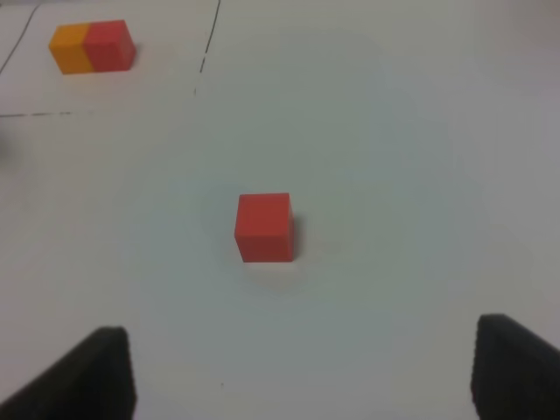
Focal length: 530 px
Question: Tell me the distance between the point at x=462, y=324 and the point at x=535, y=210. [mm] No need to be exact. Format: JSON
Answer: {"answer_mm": 122}

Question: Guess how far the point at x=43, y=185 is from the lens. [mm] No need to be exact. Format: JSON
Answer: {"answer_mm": 508}

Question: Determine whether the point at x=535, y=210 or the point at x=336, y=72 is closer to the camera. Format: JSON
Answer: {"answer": "point at x=535, y=210"}

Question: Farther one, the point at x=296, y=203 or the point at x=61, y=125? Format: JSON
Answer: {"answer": "point at x=61, y=125"}

